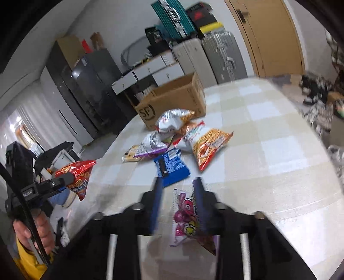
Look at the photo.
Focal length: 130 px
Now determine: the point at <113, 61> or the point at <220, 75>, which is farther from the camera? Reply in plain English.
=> In terms of distance to the camera, between the point at <113, 61> and the point at <220, 75> the larger belongs to the point at <113, 61>.
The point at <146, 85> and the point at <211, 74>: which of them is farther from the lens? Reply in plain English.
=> Of the point at <146, 85> and the point at <211, 74>, the more remote from the camera is the point at <146, 85>.
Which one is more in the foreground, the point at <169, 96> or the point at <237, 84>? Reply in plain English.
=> In this photo, of the point at <169, 96> and the point at <237, 84>, the one closer to the camera is the point at <169, 96>.
